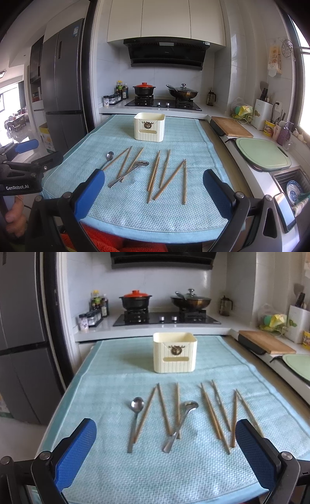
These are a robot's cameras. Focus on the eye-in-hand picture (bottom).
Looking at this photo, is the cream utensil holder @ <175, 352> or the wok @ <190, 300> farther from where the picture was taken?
The wok.
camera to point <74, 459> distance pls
Approximately 7.9 cm.
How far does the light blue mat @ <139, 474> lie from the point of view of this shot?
Approximately 30.3 cm.
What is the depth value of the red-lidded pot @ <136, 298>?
Approximately 109.1 cm.
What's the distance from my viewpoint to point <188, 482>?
Approximately 27.7 cm.
